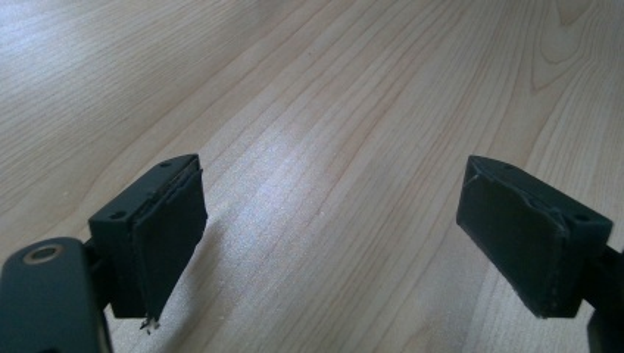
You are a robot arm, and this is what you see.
[INFO] camera-to-pixel column 224, row 63 distance: 6.0 in.
[INFO] pixel column 275, row 340 distance from pixel column 165, row 128: 3.7 in.
[INFO] Distance (pixel column 218, row 252, pixel column 224, row 63): 3.5 in.
[INFO] proximity winner pixel column 140, row 91 vs pixel column 133, row 275: Pixel column 133, row 275.
[INFO] pixel column 218, row 252 depth (from camera): 4.4 in.
